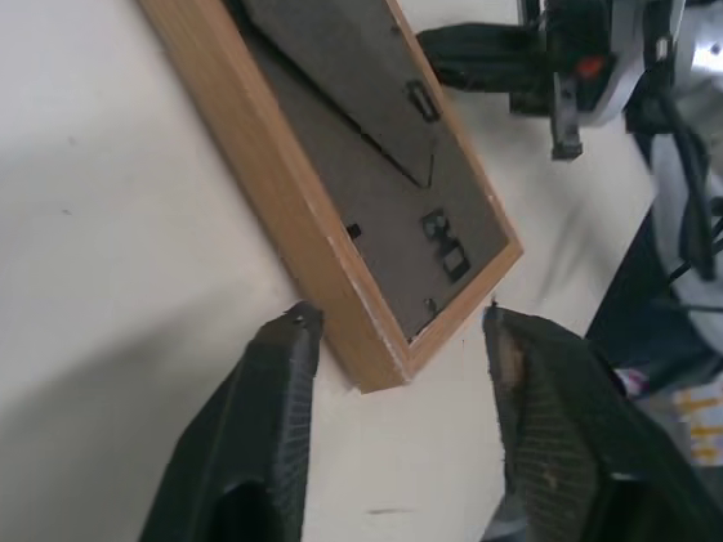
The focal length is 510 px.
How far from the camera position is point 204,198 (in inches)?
5.78

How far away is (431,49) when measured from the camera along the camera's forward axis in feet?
0.830

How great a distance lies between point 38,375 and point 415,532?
0.124 m

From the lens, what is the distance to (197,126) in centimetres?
15.3

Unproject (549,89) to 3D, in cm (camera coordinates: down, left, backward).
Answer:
(-8.7, -9.0, -24.4)

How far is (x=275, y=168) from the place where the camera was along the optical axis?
0.145 metres

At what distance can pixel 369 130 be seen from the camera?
0.176 meters

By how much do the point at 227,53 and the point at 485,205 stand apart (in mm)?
130

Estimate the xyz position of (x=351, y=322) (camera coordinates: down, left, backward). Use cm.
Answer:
(1.6, 0.3, -15.4)

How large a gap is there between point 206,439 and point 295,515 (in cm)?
1.8

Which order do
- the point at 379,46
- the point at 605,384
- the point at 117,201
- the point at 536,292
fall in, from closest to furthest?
1. the point at 605,384
2. the point at 117,201
3. the point at 379,46
4. the point at 536,292

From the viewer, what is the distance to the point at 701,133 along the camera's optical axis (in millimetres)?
267

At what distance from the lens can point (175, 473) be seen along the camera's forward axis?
62 mm

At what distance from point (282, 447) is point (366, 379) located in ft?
0.322

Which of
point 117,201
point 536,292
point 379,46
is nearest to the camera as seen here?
point 117,201

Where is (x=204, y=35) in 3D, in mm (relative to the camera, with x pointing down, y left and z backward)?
(-65, 43, -139)

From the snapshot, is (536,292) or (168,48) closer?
(168,48)

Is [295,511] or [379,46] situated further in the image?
[379,46]

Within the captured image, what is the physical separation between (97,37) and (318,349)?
109 millimetres

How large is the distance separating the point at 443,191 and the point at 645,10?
120 mm

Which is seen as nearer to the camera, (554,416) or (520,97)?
(554,416)

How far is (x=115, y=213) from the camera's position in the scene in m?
0.128

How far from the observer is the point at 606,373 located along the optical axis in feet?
0.242
